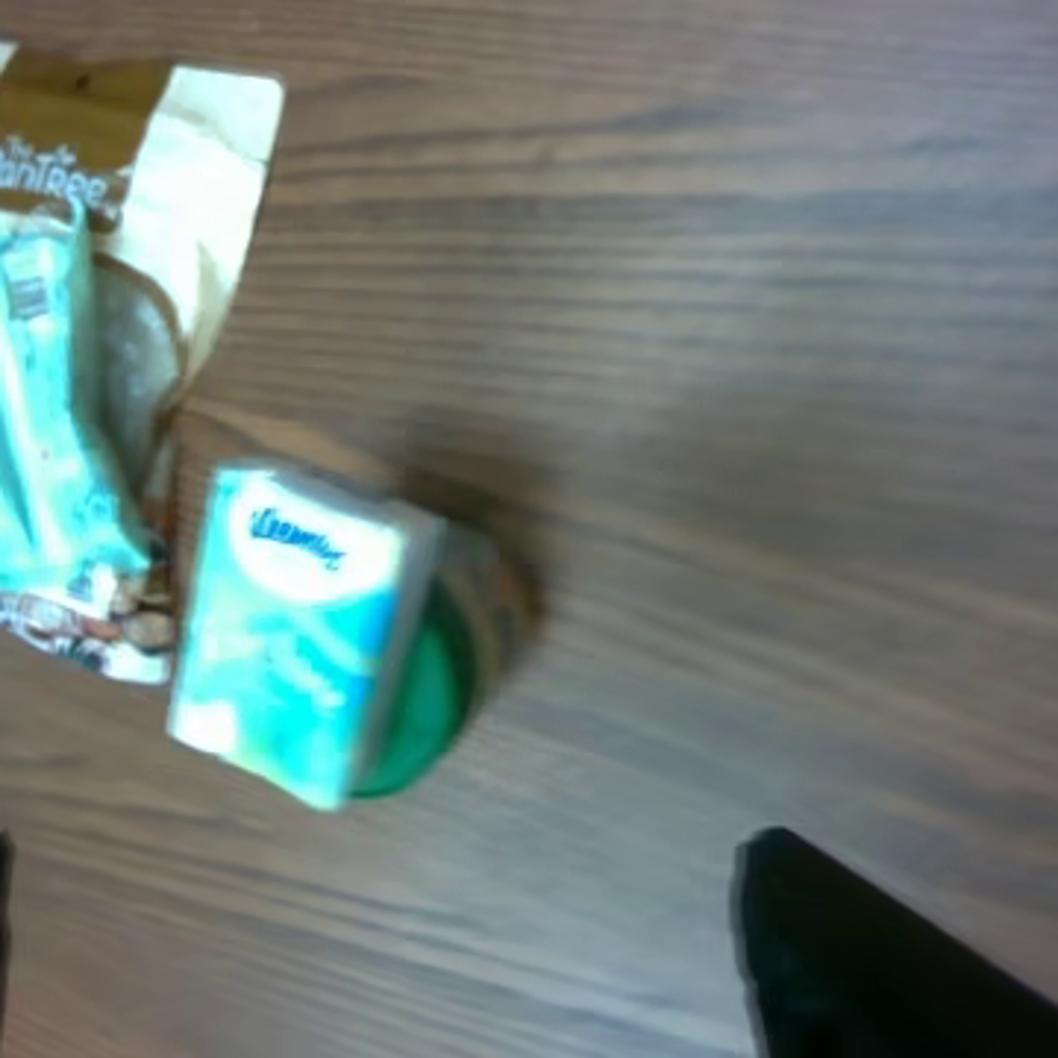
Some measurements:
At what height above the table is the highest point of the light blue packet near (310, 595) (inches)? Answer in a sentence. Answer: Measured up from the table, the highest point of the light blue packet near (310, 595) is at 4.4 inches.
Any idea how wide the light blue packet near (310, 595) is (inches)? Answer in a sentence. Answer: In reality, the light blue packet near (310, 595) is 2.0 inches wide.
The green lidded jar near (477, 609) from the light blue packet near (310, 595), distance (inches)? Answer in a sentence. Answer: The segment joining the green lidded jar near (477, 609) and the light blue packet near (310, 595) has a length of 2.5 inches.
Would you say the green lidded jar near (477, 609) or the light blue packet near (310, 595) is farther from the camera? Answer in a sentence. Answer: Comparing the green lidded jar near (477, 609) with the light blue packet near (310, 595), the object at greater depth is the green lidded jar.
